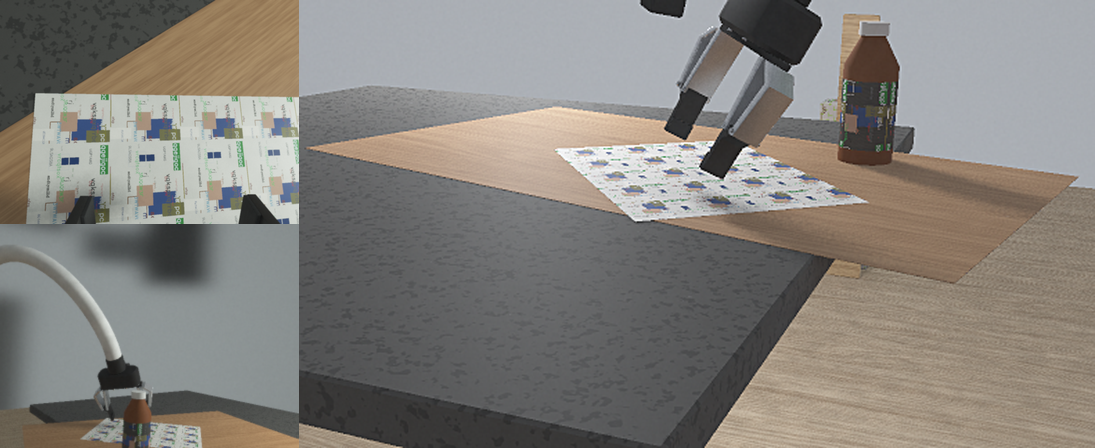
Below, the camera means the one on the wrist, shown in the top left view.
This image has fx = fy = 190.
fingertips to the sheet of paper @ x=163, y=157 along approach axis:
4.2 cm
